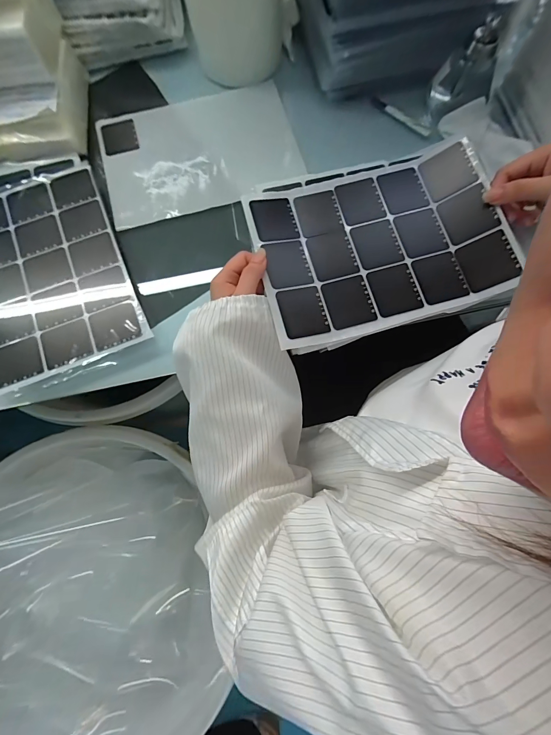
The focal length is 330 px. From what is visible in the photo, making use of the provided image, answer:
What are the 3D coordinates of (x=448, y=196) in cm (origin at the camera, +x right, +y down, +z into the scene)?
(19.7, -19.5, 38.0)

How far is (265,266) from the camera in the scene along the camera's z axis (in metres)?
0.35

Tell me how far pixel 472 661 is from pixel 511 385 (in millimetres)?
118

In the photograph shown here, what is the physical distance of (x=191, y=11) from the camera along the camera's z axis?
0.69m

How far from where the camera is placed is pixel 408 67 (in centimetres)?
45.3

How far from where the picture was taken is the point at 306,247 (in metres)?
0.38

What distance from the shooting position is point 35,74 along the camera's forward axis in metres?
0.41

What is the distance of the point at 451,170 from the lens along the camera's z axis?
379mm

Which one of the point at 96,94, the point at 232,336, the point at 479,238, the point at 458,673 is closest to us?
the point at 458,673

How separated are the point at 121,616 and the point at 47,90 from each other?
82.4cm

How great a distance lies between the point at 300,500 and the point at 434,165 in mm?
407

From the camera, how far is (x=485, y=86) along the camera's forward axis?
0.44 meters

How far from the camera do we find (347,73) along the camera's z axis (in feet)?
1.48

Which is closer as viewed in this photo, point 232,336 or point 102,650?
point 232,336

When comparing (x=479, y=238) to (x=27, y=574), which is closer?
(x=479, y=238)

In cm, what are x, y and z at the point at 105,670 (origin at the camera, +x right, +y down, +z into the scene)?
(-28.2, 50.3, 55.4)

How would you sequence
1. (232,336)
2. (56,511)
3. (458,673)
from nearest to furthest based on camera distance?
(458,673) → (232,336) → (56,511)

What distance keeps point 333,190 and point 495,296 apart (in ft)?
0.72

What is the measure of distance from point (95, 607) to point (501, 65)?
107.2 centimetres

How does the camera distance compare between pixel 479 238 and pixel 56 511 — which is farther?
pixel 56 511

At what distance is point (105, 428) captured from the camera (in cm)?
59.6

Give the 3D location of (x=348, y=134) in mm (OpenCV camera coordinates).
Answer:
(109, -349, 501)

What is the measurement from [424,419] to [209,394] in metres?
0.19
